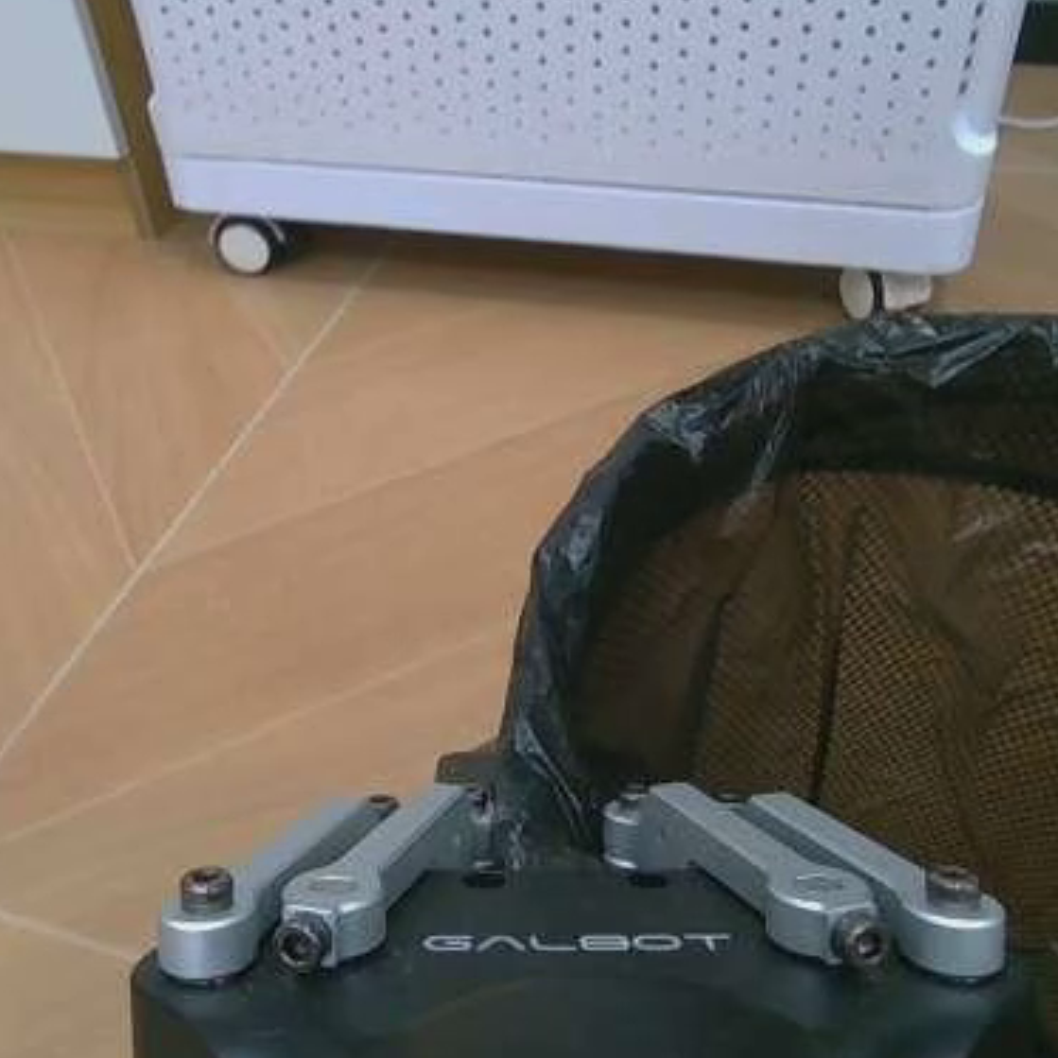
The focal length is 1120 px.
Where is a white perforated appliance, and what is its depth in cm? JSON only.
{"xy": [727, 41], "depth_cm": 63.6}
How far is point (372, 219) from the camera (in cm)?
78.5
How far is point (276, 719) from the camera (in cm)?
53.5
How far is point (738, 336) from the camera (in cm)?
75.6
